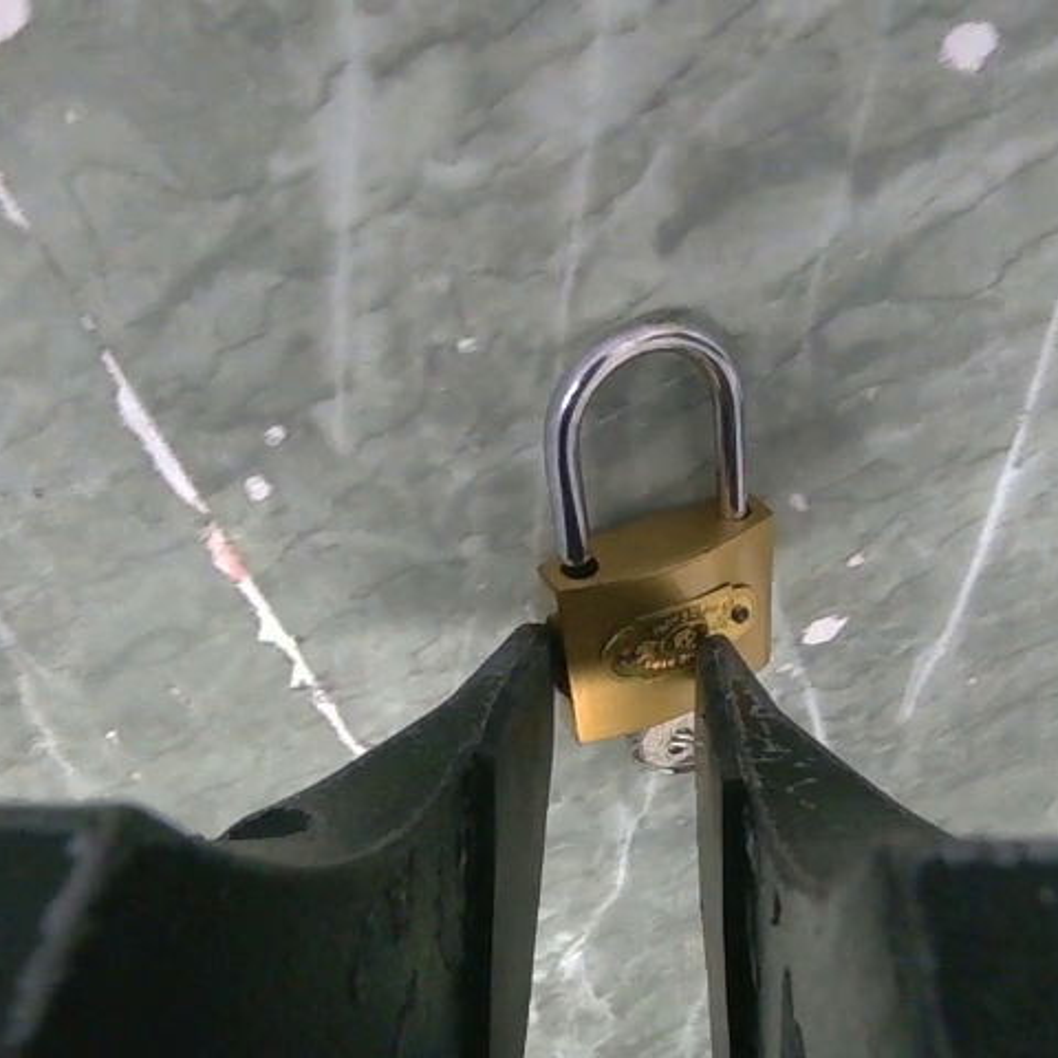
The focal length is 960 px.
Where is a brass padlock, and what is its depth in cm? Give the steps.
Location: (660, 583)
Opposite edges: (559, 544), (757, 500)
Size in the image = √((757 − 559)² + (544 − 500)²) = 203 px
Actual size ≈ 3.1 cm
Distance from the camera = focal length × actual size / size in the image = 960 × 3.1 / 203 = 14.7 cm
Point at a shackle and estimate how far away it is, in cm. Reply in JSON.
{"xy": [660, 331], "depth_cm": 13.2}
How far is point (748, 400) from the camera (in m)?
0.143
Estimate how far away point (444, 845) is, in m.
0.074
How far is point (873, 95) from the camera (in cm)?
12.2
